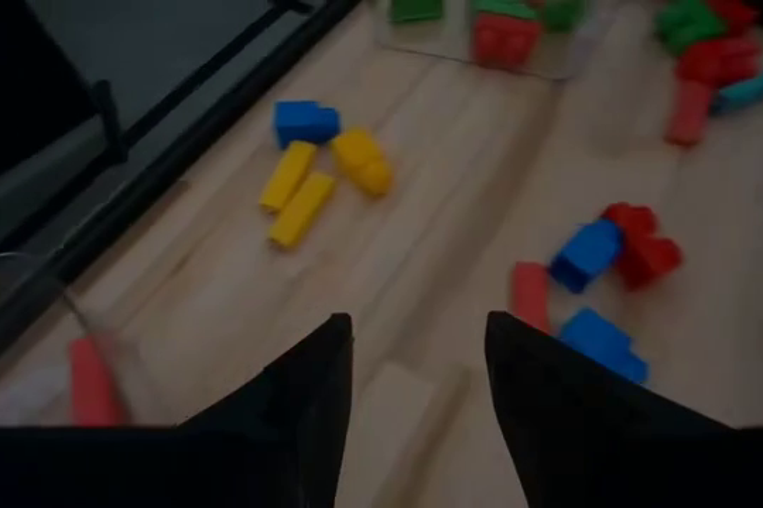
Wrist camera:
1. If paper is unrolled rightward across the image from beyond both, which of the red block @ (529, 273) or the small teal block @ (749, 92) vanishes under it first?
the red block
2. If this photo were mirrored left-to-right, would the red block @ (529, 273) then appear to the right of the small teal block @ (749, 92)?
yes
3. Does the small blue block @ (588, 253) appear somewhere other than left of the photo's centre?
yes
